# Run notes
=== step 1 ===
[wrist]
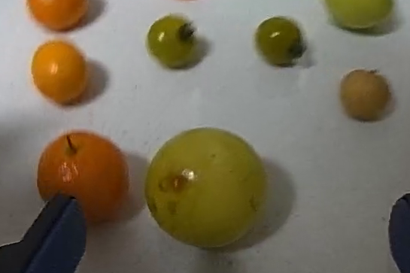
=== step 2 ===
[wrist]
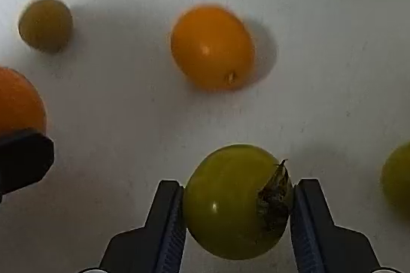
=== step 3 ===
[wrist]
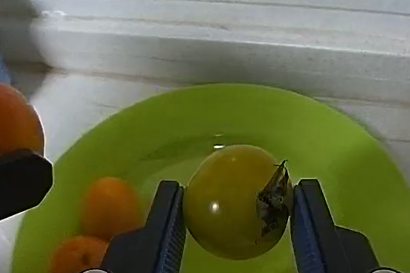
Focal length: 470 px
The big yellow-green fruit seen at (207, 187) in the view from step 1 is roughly 5 cm across.
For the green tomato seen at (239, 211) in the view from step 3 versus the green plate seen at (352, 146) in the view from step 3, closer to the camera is the green tomato.
